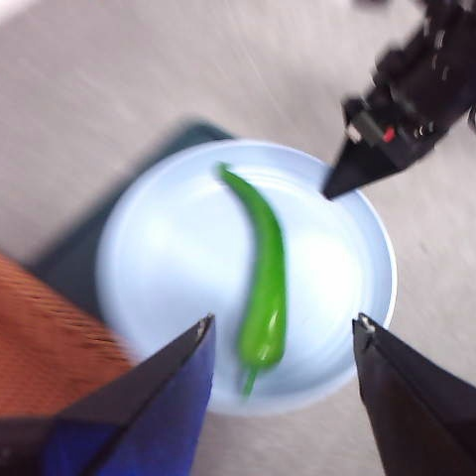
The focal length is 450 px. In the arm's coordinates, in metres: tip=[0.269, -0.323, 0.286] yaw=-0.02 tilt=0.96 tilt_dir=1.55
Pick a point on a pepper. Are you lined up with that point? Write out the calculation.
Pepper: pixel (263, 288)
Going straight down, the gripper lands at: (287, 468)
Gap right in the image ≈ -0.017 m
Gap up in the image ≈ 0.106 m
Image right, in the arm's axes = (cos(yaw), sin(yaw)) = (cos(-0.02), sin(-0.02)) = (1.000, -0.020)
Image up, in the arm's axes = (-sin(yaw), cos(yaw)) = (0.020, 1.000)
Move = gap right × image right + gap up × image up = -0.017 × (1.000, -0.020) + 0.106 × (0.020, 1.000) = (-0.015, 0.106) m
Target = tip + move = (0.269, -0.323) + (-0.015, 0.106) = (0.254, -0.217) m
Distance to move = √((-0.015)² + 0.106²) = 0.107 m
Lined up (within 0.02 m)? 0.107 ≥ 0.02, so no
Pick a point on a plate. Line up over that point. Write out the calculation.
Plate: pixel (337, 258)
Going straight down, the gripper lands at: (287, 468)
Gap right in the image ≈ 0.048 m
Gap up in the image ≈ 0.166 m
Image right, in the arm's axes = (cos(yaw), sin(yaw)) = (cos(-0.02), sin(-0.02)) = (1.000, -0.020)
Image up, in the arm's axes = (-sin(yaw), cos(yaw)) = (0.020, 1.000)
Move = gap right × image right + gap up × image up = 0.048 × (1.000, -0.020) + 0.166 × (0.020, 1.000) = (0.051, 0.165) m
Target = tip + move = (0.269, -0.323) + (0.051, 0.165) = (0.320, -0.158) m
Distance to move = √(0.051² + 0.165²) = 0.173 m
Lined up before moving (within 0.02 m)? 0.173 ≥ 0.02, so no
